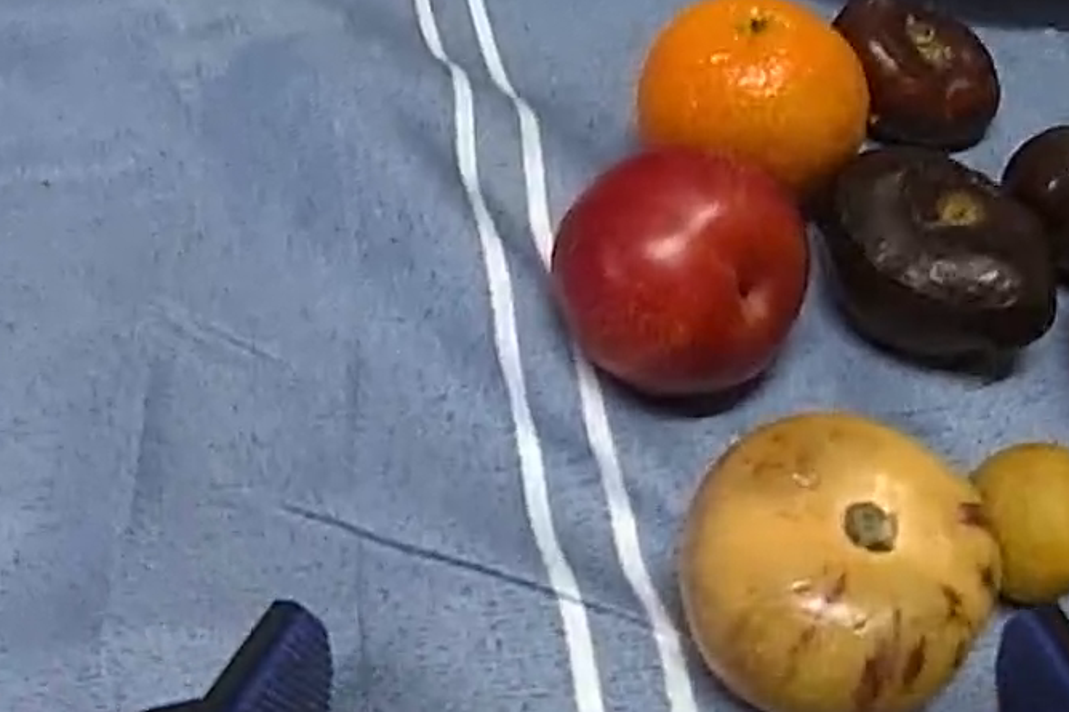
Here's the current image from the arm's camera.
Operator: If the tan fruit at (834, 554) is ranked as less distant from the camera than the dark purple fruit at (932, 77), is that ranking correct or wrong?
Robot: correct
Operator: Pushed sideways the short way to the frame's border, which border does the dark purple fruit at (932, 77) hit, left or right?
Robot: right
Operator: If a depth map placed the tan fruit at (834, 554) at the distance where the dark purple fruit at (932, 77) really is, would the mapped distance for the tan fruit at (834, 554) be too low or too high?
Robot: too high
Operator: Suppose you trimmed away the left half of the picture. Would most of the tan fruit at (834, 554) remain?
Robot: yes
